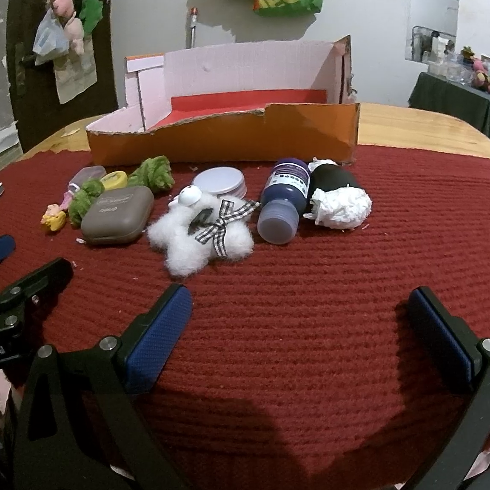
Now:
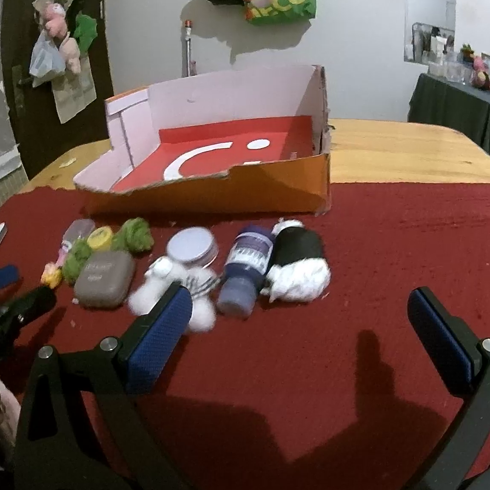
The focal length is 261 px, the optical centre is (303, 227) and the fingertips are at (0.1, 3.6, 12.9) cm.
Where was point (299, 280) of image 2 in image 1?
[345, 203]
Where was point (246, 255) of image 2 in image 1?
[289, 179]
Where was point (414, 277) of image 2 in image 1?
[443, 217]
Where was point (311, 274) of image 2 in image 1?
[355, 199]
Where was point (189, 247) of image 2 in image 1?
[217, 181]
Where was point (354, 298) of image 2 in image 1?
[392, 230]
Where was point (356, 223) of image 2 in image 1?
[380, 174]
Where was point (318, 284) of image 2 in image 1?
[362, 210]
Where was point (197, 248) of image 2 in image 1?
[226, 182]
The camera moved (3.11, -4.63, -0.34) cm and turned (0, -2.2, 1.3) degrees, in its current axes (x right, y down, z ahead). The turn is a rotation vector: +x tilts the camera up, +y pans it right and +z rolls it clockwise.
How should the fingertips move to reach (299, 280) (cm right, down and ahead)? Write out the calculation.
Same point in image 1: (345, 203)
Lens distortion: small
With the camera's turn undone = (345, 203) rotated by (0, 2.2, -1.3) degrees = (355, 202)
Shift in y = 202 - 280 = -78 px
Pixels from centre = 202 - 227 = -25 px
Depth = (focal length × move down - pixels from centre × move ahead) / shift = (261 × (-4.63) - (-25) × (-0.34)) / (-78) = (-1208.43 - 8.5) / (-78) = -1216.93 / (-78) = 15.6 cm
Right of the camera = (x - centre x) × depth / focal length = (299 - 303) × 15.6 / 261 = -0.2 cm
Down from the camera = (y - centre y) × depth / focal length = (280 - 227) × 15.6 / 261 = 3.2 cm
Offset = (right, down, depth) - fingertips = (-0.2, 3.2, 15.6) - (0.1, 3.6, 12.9) = (-0.3, -0.4, 2.7) cm
Would closing now pinch that exact spot? no
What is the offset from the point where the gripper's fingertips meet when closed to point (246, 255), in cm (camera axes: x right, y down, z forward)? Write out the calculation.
Same point in image 1: (289, 179)
Lens distortion: small
With the camera's turn undone = (289, 179) rotated by (0, 2.2, -1.3) degrees = (298, 179)
Shift in y = 179 - 255 = -76 px
Pixels from centre = 179 - 227 = -48 px
Depth = (focal length × move down - pixels from centre × move ahead) / shift = (261 × (-4.63) - (-48) × (-0.34)) / (-76) = (-1208.43 - 16.32) / (-76) = -1224.75 / (-76) = 16.1 cm
Right of the camera = (x - centre x) × depth / focal length = (246 - 303) × 16.1 / 261 = -3.5 cm
Down from the camera = (y - centre y) × depth / focal length = (255 - 227) × 16.1 / 261 = 1.7 cm
Offset = (right, down, depth) - fingertips = (-3.5, 1.7, 16.1) - (0.1, 3.6, 12.9) = (-3.6, -1.9, 3.2) cm
Would closing now pinch that exact spot? no
